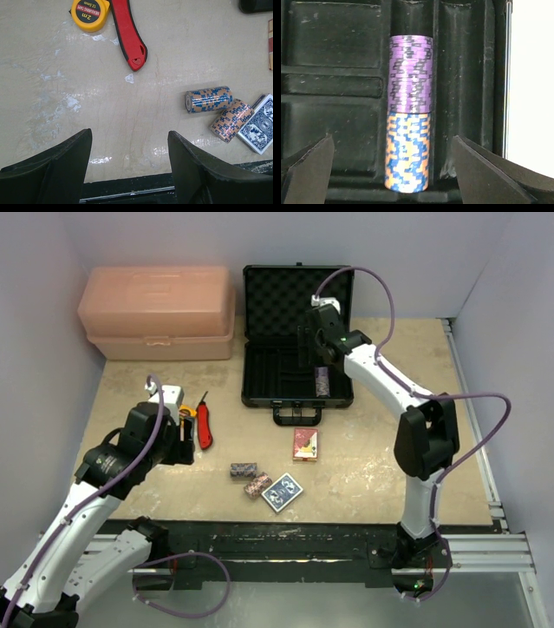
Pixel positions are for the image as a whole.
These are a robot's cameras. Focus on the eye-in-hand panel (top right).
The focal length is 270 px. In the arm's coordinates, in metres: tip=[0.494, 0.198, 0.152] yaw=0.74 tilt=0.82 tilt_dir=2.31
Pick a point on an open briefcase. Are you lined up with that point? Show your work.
Open briefcase: pixel (328, 33)
Where the gripper would land, going straight down: (392, 123)
Gap right in the image ~ -0.065 m
Gap up in the image ~ 0.086 m
Image right, in the arm's axes = (cos(yaw), sin(yaw)) = (cos(0.74), sin(0.74)) = (0.738, 0.674)
Image up, in the arm's axes = (-sin(yaw), cos(yaw)) = (-0.674, 0.738)
Move = gap right * image right + gap up * image up = -0.065 * (0.738, 0.674) + 0.086 * (-0.674, 0.738) = (-0.106, 0.020) m
Target = tip + move = (0.494, 0.198) + (-0.106, 0.020) = (0.388, 0.218) m
Distance to move = sqrt((-0.106)**2 + 0.020**2) = 0.108 m
Lined up (within 0.02 m)? 0.108 >= 0.02, so no
